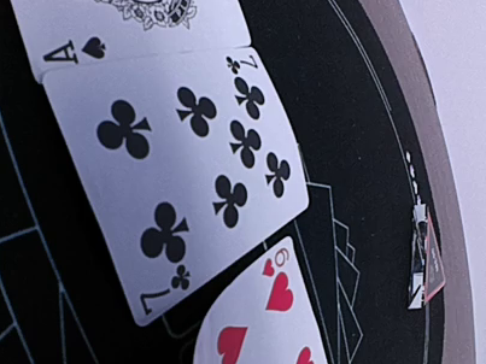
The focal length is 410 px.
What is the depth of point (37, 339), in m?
0.075
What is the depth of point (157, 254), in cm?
9.7
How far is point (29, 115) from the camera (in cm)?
7.9
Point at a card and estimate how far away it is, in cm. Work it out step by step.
Pixel: (182, 144)
Opposite edges: (148, 58), (229, 265)
Span in pixels = √((229 - 148)² + (265 - 58)²) = 222 px
True span ≈ 6.1 cm
Depth = focal length × true span / span in pixels = 410 × 6.1 / 222 = 11.3 cm
